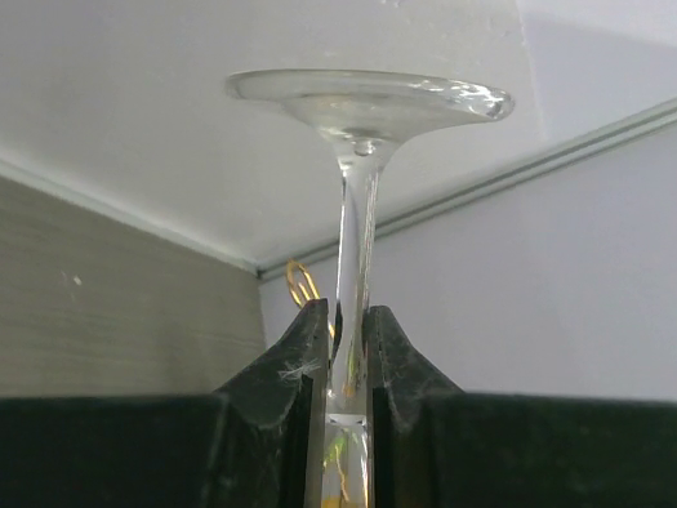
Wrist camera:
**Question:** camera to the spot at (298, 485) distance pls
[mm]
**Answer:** 69 mm or so.

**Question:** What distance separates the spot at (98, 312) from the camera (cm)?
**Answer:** Its depth is about 62.7 cm.

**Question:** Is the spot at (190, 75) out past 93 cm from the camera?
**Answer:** No.

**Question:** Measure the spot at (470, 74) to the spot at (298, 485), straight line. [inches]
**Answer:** Close to 24.9 in.

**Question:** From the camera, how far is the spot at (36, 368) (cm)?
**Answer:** Approximately 53.3 cm.

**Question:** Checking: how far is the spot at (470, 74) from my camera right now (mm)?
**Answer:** The camera is 622 mm from the spot at (470, 74).

